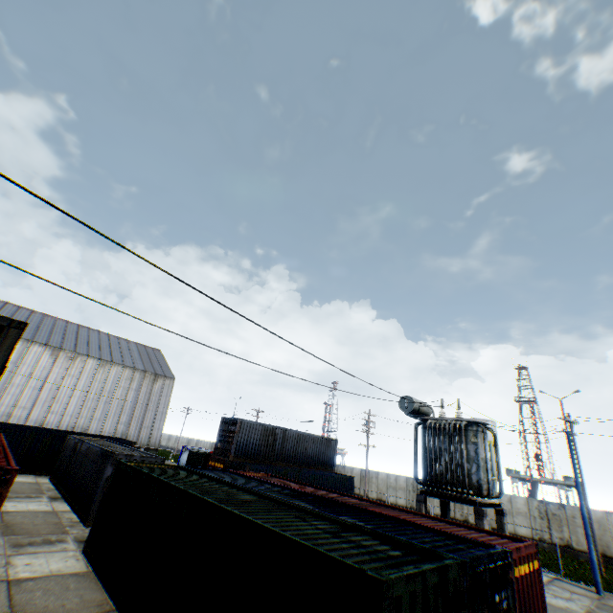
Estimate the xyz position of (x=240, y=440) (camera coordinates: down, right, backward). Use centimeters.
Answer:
(1039, -510, -2384)

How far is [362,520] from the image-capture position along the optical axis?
326 inches

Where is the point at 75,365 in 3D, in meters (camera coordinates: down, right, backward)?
(7.21, -28.32, -37.53)

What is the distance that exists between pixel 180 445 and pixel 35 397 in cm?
4405

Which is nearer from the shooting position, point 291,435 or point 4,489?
point 4,489

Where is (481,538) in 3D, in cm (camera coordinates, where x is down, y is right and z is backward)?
(632, 475, -834)

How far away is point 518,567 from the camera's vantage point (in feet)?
23.9

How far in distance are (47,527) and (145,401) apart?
1221 inches

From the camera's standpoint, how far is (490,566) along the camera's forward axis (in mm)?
6238

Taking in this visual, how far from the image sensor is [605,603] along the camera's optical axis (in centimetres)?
1429

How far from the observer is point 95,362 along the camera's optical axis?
1543 inches

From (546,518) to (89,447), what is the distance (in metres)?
33.9

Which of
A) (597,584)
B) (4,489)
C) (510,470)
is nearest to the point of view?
(4,489)

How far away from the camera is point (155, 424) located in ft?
135

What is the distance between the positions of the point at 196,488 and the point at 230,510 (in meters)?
3.21

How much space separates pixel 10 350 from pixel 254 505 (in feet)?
21.9

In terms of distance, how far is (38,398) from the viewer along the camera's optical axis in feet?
111

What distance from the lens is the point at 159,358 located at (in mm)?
51125

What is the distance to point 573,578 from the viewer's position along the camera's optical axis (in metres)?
18.1

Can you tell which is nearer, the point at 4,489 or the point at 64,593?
the point at 4,489

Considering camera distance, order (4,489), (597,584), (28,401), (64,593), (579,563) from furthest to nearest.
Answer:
(28,401) > (579,563) > (597,584) > (64,593) > (4,489)

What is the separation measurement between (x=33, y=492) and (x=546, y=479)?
95444 millimetres

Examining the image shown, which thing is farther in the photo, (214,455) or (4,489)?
(214,455)
